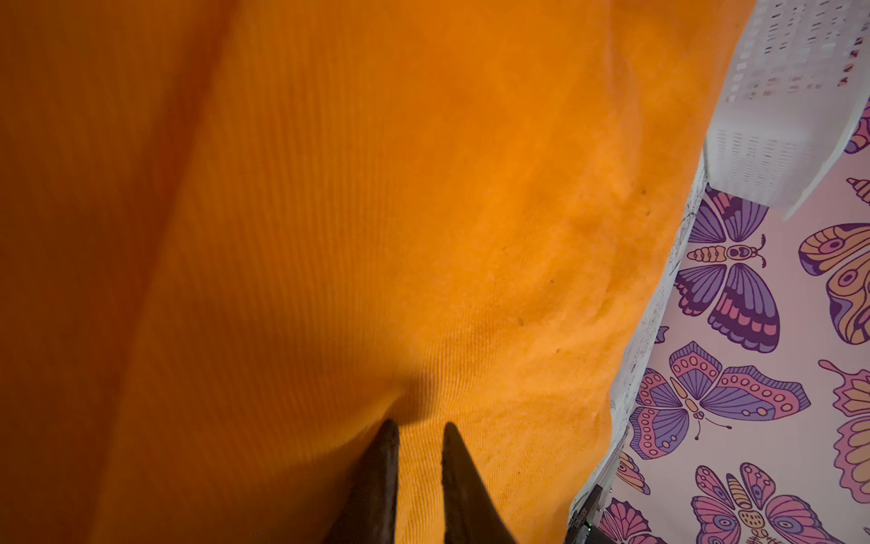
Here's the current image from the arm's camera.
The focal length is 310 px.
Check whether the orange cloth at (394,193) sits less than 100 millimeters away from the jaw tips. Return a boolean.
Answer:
True
